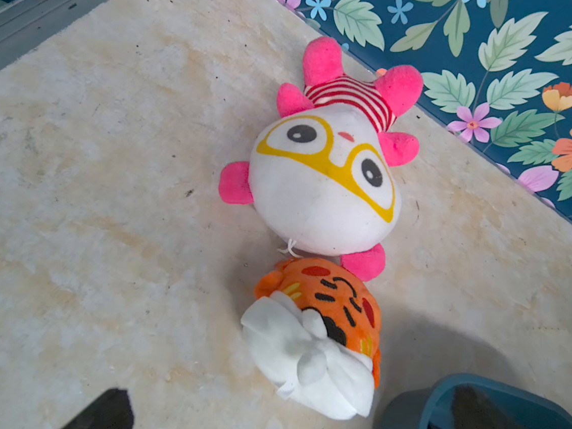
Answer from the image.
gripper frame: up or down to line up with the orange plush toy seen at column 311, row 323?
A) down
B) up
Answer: A) down
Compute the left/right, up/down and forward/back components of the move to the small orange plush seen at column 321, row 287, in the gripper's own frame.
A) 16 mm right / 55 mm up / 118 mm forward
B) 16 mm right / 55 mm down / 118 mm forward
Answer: B) 16 mm right / 55 mm down / 118 mm forward
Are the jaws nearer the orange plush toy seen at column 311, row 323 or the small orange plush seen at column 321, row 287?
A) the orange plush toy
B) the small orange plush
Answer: A) the orange plush toy
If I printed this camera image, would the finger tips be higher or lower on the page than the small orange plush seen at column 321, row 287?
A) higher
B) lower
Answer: B) lower
